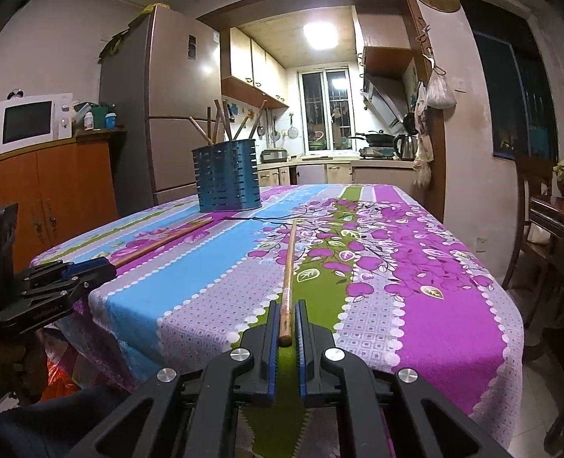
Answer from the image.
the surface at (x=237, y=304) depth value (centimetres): 14.8
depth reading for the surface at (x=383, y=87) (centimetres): 180.5
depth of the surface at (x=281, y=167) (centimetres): 261.9
